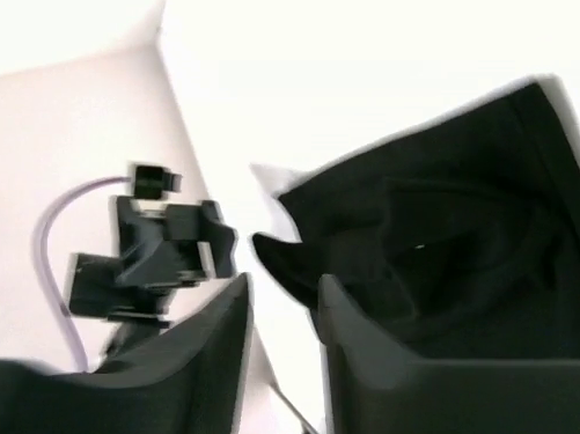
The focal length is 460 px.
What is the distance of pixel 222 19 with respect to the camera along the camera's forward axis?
0.495 meters

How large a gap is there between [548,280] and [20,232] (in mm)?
859

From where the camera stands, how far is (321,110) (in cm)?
35.4

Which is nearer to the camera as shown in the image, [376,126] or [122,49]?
[376,126]

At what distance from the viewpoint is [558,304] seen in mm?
196

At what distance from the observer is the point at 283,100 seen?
41.7 cm

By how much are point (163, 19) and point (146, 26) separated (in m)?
0.034

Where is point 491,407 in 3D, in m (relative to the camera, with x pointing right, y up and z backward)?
(0.014, -0.013, -0.031)

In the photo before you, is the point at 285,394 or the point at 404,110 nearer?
the point at 404,110

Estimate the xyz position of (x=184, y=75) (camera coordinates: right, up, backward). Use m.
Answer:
(-0.177, 0.237, -0.771)

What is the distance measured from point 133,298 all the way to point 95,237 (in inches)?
14.42

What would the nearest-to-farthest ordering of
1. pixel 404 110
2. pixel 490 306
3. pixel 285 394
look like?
pixel 490 306 < pixel 404 110 < pixel 285 394

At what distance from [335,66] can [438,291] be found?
16.6 centimetres

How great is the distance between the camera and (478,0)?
0.624 ft

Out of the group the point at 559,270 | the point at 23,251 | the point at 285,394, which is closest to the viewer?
the point at 559,270

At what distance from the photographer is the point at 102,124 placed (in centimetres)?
86.0

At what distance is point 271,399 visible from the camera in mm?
992

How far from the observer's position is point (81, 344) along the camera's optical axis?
0.853m

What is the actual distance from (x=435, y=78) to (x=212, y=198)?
70.2 cm

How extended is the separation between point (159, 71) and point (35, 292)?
1.550ft

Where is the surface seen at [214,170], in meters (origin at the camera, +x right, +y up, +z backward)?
(-0.130, 0.080, -0.796)

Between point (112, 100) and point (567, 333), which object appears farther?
point (112, 100)

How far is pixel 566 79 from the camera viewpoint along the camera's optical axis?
165mm
